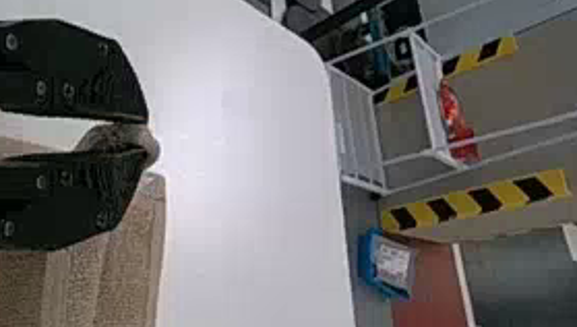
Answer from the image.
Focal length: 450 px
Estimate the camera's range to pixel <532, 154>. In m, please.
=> ~1.710 m
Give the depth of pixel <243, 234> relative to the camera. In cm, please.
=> ~34.7 cm
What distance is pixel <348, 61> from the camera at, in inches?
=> ~88.0 in
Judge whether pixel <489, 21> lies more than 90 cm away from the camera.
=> Yes
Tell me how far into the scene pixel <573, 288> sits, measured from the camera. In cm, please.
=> ~504.5 cm
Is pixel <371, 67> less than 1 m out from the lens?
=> No
